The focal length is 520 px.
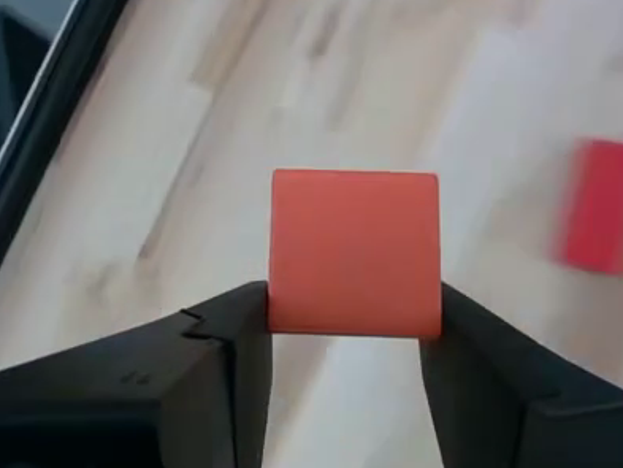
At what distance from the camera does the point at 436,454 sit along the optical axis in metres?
0.257

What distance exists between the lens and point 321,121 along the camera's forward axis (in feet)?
0.965

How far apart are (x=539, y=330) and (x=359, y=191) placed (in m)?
0.200

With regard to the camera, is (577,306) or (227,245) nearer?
(577,306)

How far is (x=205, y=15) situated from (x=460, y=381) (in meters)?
0.307

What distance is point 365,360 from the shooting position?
0.272 metres

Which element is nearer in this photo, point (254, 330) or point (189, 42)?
point (254, 330)

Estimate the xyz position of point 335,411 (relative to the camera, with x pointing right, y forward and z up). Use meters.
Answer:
(0.012, 0.273, -0.093)

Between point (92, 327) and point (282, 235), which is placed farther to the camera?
point (92, 327)

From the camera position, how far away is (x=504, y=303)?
0.845 ft

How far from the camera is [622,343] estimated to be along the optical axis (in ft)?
0.795

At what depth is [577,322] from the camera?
248 mm

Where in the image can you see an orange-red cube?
(354,253)

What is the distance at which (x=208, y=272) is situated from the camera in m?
0.301

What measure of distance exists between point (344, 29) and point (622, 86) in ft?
0.486

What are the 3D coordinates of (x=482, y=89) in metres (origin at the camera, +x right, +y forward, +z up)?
(0.091, 0.273, 0.077)

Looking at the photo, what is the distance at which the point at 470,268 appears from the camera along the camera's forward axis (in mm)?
264

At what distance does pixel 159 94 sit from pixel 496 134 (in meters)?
0.206
